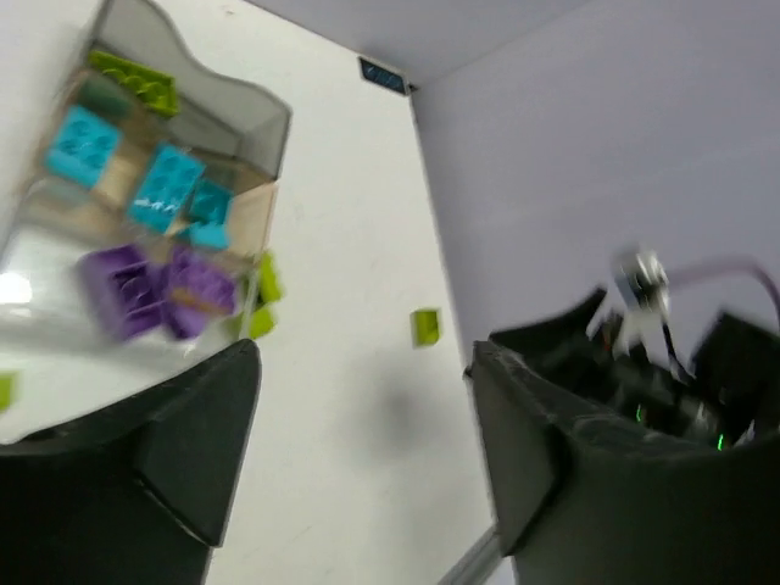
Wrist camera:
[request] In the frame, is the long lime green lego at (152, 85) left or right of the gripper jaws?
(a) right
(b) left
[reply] (b) left
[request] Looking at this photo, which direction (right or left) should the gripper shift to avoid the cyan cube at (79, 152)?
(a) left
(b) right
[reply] (b) right
